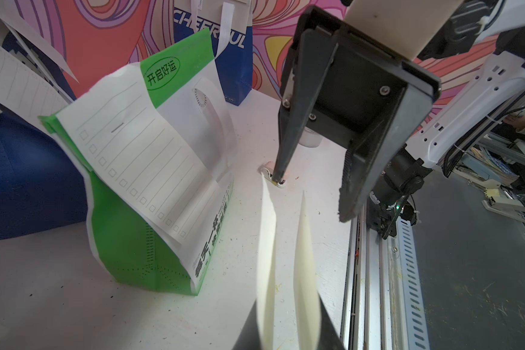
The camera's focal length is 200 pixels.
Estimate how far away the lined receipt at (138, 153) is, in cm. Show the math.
True size ≈ 13.7 cm
Edge pixels: (93, 86), (191, 231)
Size in pixels = √((191 - 93)² + (231 - 86)²) = 175 px
Depth = focal length × true size / size in pixels = 200 × 13.7 / 175 = 15.7 cm
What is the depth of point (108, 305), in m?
0.266
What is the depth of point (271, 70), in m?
0.731
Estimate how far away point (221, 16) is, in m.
0.507
